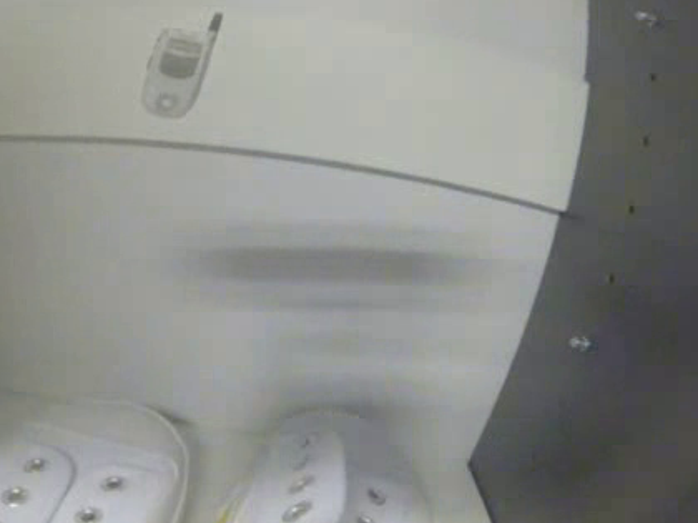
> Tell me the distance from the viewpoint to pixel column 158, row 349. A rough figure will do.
about 24 cm
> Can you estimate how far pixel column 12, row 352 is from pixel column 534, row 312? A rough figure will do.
about 26 cm
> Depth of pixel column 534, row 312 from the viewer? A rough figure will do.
about 24 cm
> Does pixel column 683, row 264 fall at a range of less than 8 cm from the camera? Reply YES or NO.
NO
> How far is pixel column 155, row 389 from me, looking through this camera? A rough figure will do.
about 25 cm
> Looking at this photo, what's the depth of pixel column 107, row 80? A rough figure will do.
about 21 cm
